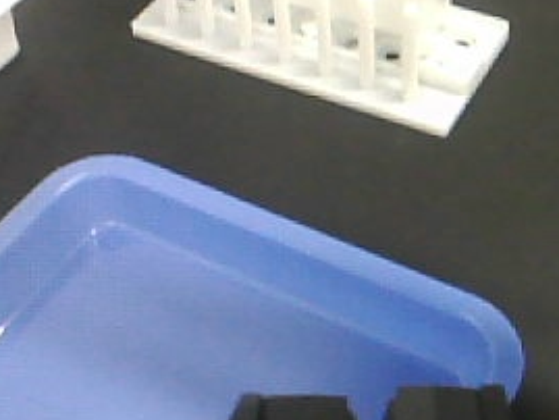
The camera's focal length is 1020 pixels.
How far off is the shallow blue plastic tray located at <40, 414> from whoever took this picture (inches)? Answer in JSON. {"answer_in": 19.0}
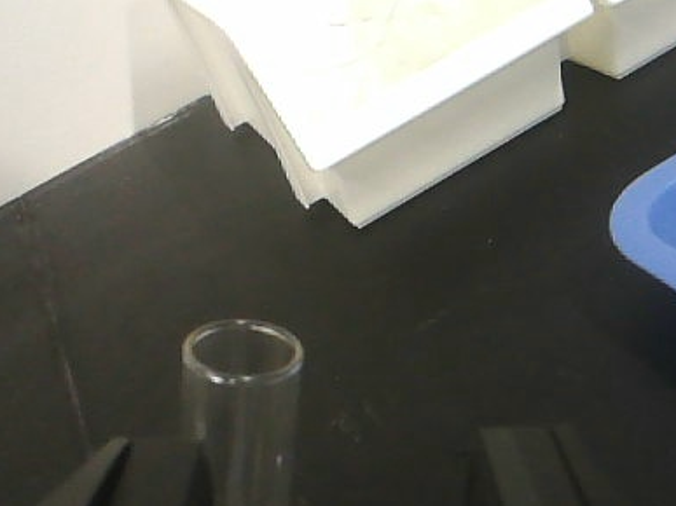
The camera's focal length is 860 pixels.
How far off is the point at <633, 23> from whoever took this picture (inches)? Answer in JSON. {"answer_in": 17.2}
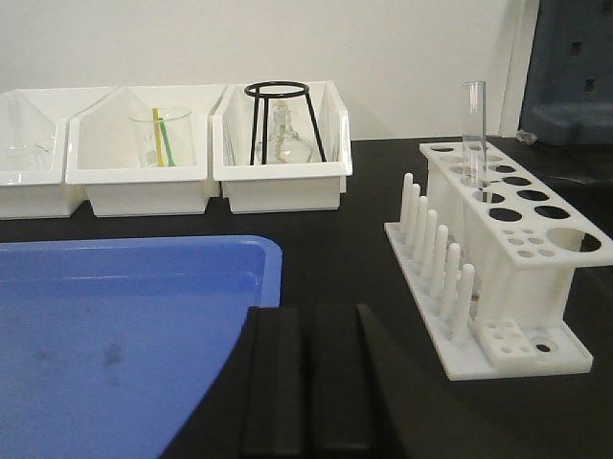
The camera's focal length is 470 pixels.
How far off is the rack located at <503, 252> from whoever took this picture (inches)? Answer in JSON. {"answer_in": 11.6}
